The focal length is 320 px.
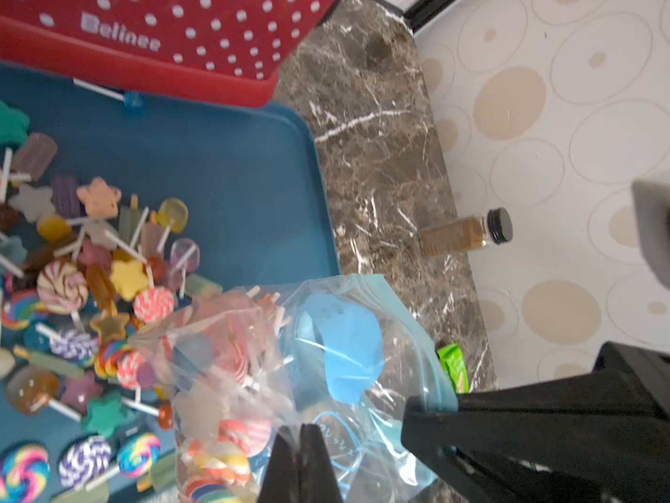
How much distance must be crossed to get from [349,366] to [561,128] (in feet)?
1.88

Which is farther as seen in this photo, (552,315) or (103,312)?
(552,315)

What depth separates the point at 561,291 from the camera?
1.866 ft

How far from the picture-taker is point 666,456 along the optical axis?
0.323ft

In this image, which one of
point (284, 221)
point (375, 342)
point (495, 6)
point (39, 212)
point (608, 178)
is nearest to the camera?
point (375, 342)

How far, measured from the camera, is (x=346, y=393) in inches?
5.02

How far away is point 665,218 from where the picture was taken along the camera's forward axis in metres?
0.10

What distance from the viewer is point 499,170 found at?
1.951 feet

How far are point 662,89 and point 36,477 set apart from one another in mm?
726

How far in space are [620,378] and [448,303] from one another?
1.287 feet

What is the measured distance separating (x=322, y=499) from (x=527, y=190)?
61.6cm

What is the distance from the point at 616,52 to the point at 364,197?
398 millimetres

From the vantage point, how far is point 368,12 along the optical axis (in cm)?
49.2

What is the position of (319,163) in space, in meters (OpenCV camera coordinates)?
(-0.019, -0.086, 0.338)

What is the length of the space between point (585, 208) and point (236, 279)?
0.54m

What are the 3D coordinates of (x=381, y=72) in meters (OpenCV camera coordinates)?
(0.064, -0.244, 0.487)

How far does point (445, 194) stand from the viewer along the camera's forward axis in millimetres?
563

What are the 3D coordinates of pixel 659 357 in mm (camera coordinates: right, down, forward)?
(127, 39, 141)

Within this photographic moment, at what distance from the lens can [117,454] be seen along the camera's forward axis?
0.571 feet

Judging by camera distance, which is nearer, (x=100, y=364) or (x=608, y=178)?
(x=100, y=364)

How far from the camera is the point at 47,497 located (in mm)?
152

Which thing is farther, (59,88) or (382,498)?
(59,88)

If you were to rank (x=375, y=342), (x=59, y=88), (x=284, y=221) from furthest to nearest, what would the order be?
(x=284, y=221)
(x=59, y=88)
(x=375, y=342)
